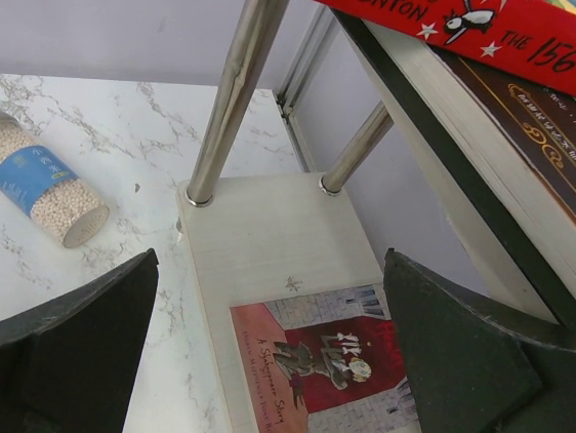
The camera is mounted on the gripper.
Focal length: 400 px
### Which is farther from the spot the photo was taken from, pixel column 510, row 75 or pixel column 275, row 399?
Pixel column 275, row 399

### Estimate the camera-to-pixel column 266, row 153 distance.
~559 millimetres

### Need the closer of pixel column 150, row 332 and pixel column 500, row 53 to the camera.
Pixel column 500, row 53

